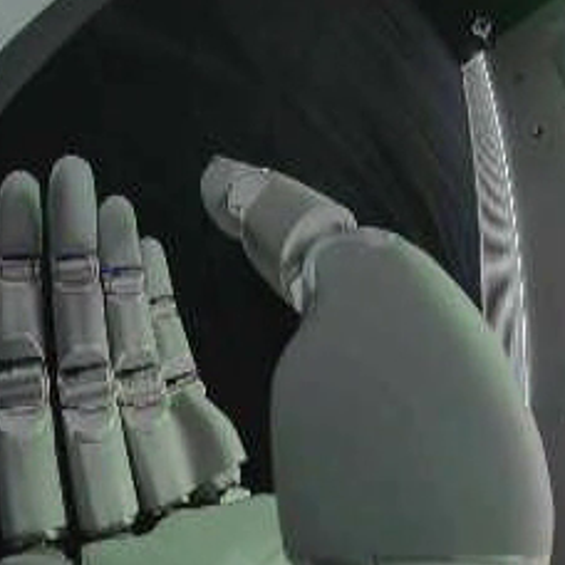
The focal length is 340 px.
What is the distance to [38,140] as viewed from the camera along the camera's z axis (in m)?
0.253

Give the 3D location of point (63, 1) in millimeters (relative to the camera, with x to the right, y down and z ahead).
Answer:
(-200, -219, 230)

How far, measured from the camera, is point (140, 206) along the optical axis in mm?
322

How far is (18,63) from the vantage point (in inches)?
8.53

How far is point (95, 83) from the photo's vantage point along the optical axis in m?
0.303

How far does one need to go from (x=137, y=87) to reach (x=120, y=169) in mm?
93

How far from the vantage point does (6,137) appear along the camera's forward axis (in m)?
0.231

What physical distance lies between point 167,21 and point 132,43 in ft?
0.231

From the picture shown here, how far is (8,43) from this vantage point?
0.184 metres

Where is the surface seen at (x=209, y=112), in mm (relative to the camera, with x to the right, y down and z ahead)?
(-92, -178, 407)

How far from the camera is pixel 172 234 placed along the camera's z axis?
343 mm

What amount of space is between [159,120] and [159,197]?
0.080 metres

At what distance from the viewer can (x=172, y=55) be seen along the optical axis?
1.247ft

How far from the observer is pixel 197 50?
40.9cm

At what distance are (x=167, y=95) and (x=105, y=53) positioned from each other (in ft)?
0.281

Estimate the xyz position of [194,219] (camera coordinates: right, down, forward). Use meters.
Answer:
(-0.099, -0.058, 0.364)
